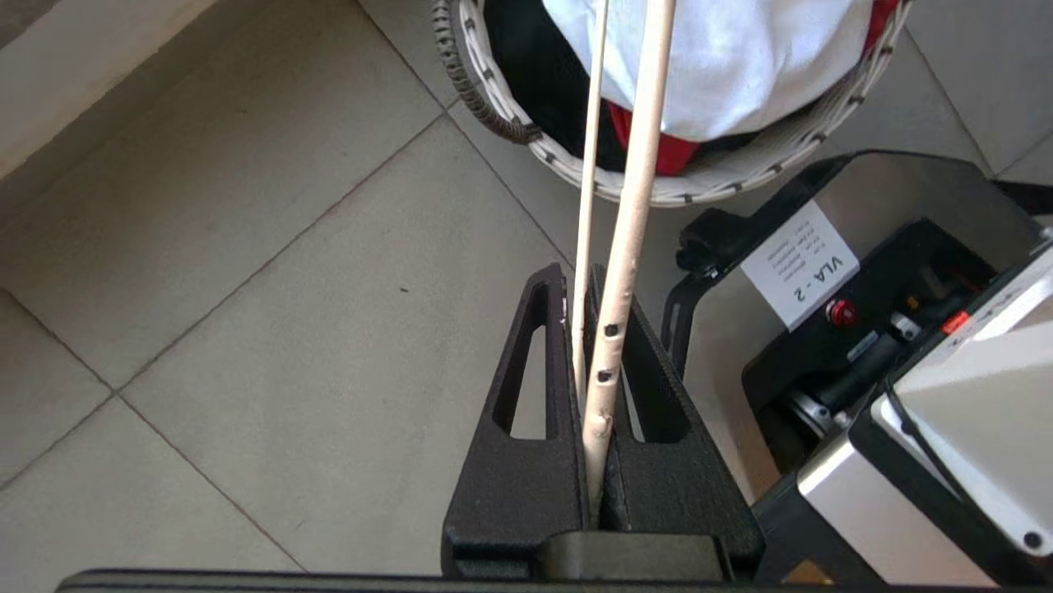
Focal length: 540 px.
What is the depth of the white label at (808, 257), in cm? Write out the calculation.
Actual size ≈ 10.5 cm
Edges: (764, 296), (837, 233)
Apparent size = √((837 - 764)² + (296 - 233)²) = 96 px
Depth = focal length × actual size / apparent size = 540 × 10.5 / 96 = 59.1 cm
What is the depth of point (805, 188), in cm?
57.8
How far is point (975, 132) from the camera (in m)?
0.863
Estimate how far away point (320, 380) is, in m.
0.795
